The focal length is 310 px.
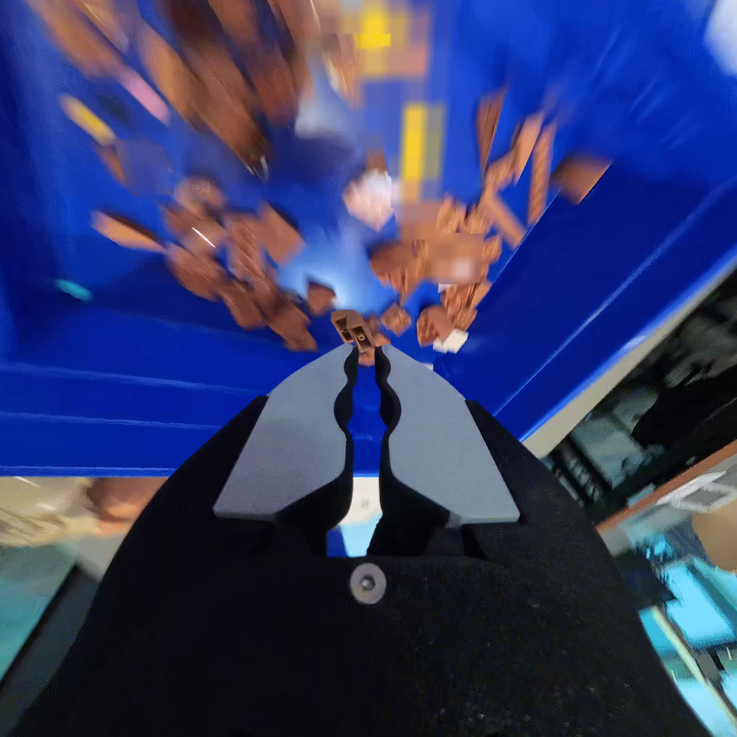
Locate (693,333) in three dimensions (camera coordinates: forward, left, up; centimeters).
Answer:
(173.3, -181.9, 19.5)

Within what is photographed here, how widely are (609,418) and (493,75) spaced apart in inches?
109.95

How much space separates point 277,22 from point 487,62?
0.09m

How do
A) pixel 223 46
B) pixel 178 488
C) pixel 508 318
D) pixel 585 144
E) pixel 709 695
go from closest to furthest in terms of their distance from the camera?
pixel 178 488, pixel 223 46, pixel 585 144, pixel 508 318, pixel 709 695

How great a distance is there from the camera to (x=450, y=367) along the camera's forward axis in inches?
11.07

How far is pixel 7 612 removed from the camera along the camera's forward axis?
83.42 inches

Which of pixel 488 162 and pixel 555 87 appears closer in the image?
pixel 555 87

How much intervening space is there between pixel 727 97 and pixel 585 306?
0.345 feet

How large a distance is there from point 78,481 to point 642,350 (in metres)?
0.55

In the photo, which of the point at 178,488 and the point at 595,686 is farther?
the point at 178,488

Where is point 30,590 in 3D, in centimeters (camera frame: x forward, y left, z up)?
(170.9, 187.0, -122.7)

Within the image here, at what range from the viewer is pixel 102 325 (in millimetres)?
186

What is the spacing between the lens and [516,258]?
22.9cm

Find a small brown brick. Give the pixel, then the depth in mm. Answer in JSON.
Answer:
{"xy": [351, 326], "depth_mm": 140}

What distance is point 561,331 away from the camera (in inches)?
7.75

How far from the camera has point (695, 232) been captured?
0.15m

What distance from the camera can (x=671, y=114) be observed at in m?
0.11

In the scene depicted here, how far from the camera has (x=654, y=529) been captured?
1.77m
